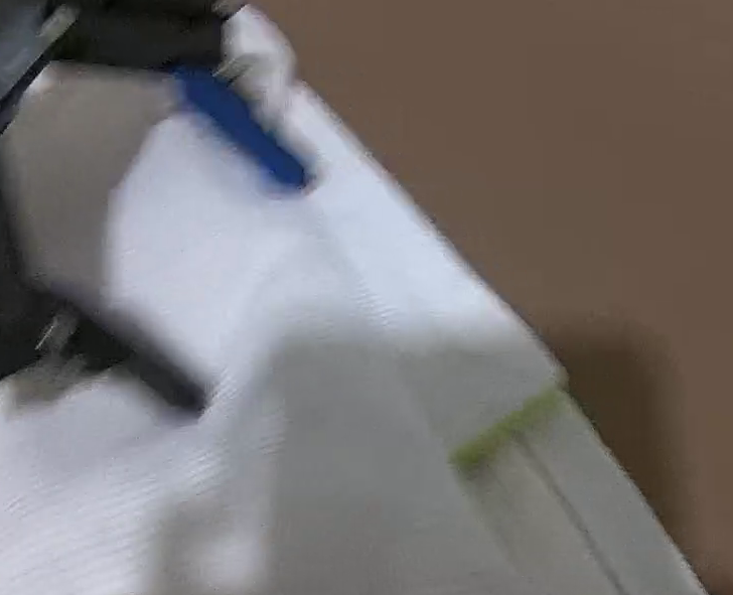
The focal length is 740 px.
- How far from the camera would you say the small yellow-green tag near (507, 428) is, in centimeters?
- 16.1 centimetres
- Could you estimate how far pixel (569, 242) is from the camera, in centimeters?
- 19.3 centimetres
- Estimate the camera's range to pixel (178, 125). Answer in centimeters.
- 27.4 centimetres
- Say the depth of pixel (268, 575). Answer in centimeters.
- 14.7 centimetres
- How far back from the lens is pixel (703, 442), in centimeters?
- 14.9 centimetres
- Is pixel (215, 432) or is pixel (154, 183) the farther one from the camera?
- pixel (154, 183)
- In this photo, does pixel (472, 372) lie less than 7 centimetres from the point the shot was taken from?
- no
- How far are pixel (569, 242) and the small yellow-green tag near (507, 428) from each other, in centimeters?
- 5.9 centimetres
